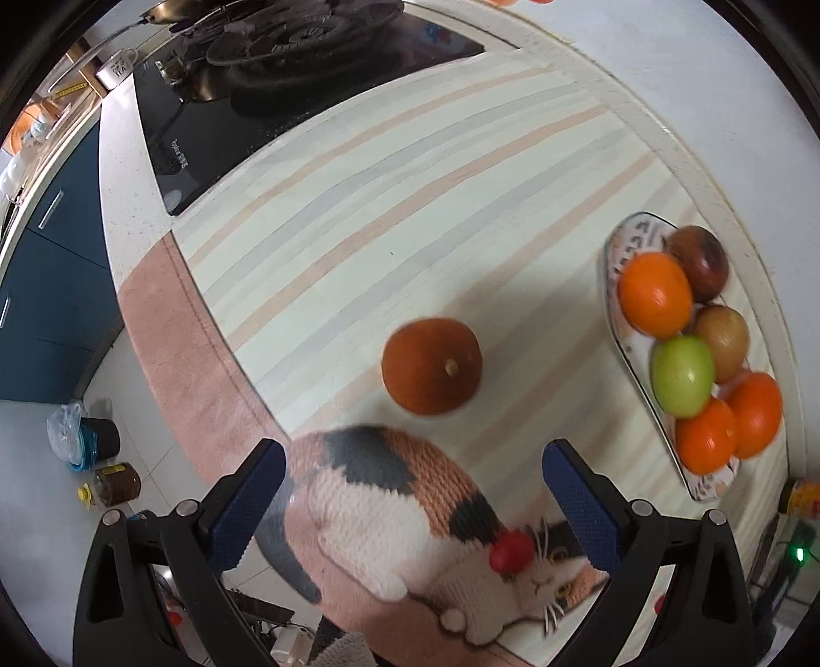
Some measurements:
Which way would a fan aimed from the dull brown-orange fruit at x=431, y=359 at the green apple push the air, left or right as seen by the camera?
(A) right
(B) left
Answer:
(A) right
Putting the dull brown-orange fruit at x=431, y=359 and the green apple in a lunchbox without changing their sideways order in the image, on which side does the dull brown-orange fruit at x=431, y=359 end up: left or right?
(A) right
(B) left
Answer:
(B) left
